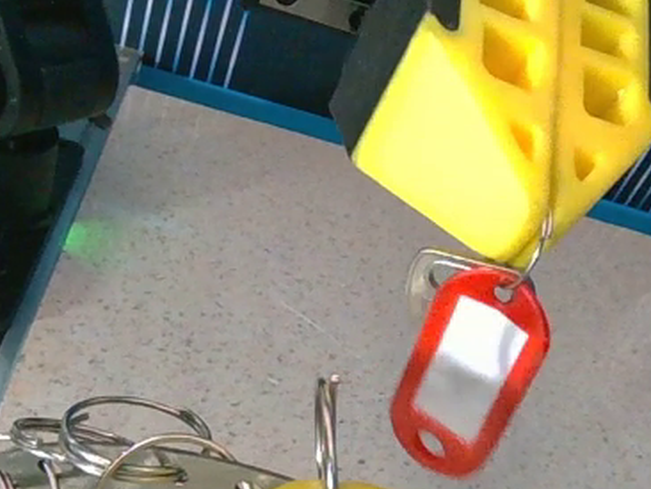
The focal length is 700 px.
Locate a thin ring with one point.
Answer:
(328, 432)

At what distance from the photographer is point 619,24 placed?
12.9 centimetres

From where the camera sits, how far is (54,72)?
35.4 centimetres

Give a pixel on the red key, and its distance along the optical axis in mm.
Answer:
(470,352), 122 mm

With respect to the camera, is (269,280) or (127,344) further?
(269,280)

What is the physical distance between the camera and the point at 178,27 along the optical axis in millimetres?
704

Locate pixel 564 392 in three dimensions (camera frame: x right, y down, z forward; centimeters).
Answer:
(17.3, 10.7, 50.2)

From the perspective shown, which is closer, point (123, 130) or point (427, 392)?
point (427, 392)

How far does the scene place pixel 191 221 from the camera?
1.683 ft

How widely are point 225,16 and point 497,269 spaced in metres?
0.639

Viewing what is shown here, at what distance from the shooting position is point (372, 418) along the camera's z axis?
41.6cm

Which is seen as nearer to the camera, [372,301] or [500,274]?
[500,274]

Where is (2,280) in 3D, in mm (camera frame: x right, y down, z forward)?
(-182, 20, 391)

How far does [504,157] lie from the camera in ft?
0.365

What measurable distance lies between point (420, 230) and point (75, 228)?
0.969 ft

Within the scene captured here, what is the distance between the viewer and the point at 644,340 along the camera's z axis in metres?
0.599

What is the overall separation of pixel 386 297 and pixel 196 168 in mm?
191

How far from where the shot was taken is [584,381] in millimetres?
520

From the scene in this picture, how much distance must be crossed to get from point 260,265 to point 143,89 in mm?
252
